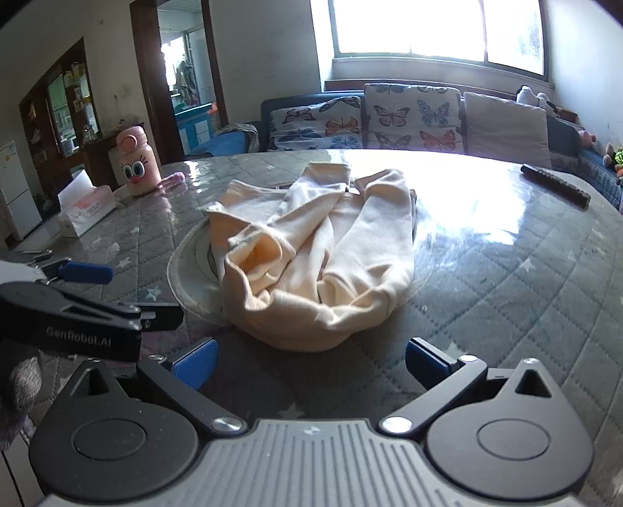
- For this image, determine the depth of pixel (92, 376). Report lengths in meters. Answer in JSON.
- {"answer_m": 0.064}
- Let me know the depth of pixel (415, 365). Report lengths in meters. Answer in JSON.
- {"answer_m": 0.112}
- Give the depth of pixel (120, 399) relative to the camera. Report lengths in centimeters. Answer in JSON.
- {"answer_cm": 5.6}
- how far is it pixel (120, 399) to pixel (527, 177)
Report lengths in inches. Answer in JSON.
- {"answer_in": 28.2}
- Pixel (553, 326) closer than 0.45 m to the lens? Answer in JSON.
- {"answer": true}
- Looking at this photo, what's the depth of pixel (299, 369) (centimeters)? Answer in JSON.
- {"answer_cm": 20.9}
